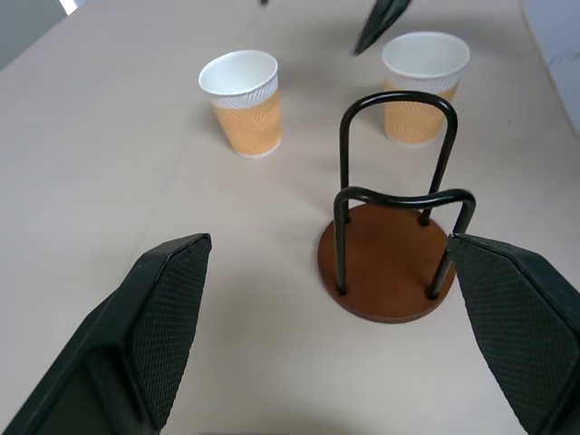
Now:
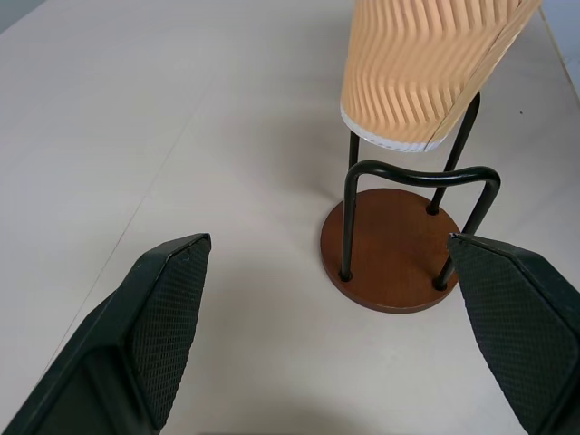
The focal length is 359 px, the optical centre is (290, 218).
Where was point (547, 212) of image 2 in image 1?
[535, 219]
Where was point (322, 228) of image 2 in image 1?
[318, 244]
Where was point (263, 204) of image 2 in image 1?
[261, 222]
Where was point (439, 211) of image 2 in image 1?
[430, 222]
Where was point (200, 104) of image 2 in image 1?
[199, 126]
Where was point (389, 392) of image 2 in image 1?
[386, 400]
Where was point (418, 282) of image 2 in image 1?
[411, 292]
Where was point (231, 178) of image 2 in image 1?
[230, 197]
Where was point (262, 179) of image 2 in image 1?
[260, 198]
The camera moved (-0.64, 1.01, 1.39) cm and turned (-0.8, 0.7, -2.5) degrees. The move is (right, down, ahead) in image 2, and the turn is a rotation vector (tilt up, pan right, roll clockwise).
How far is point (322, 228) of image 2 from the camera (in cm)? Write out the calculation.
Same point in image 1: (318, 244)
Lens distortion: small
With the camera's turn undone = (318, 244) rotated by (0.8, -0.7, 2.5) degrees = (313, 240)
Parallax in y = 240 - 228 = 12 px
Pixels from centre = 240 - 218 = 22 px
Depth = (focal length * move down - pixels from centre * move ahead) / parallax = (359 * 1.01 - 22 * 1.39) / 12 = (362.59 - 30.58) / 12 = 332.01 / 12 = 27.7 cm
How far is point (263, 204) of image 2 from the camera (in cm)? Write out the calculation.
Same point in image 1: (261, 222)
Lens distortion: small
With the camera's turn undone = (261, 222) rotated by (0.8, -0.7, 2.5) degrees = (257, 216)
Parallax in y = 216 - 204 = 12 px
Pixels from centre = 216 - 218 = -2 px
Depth = (focal length * move down - pixels from centre * move ahead) / parallax = (359 * 1.01 - (-2) * 1.39) / 12 = (362.59 - (-2.78)) / 12 = 365.37 / 12 = 30.4 cm
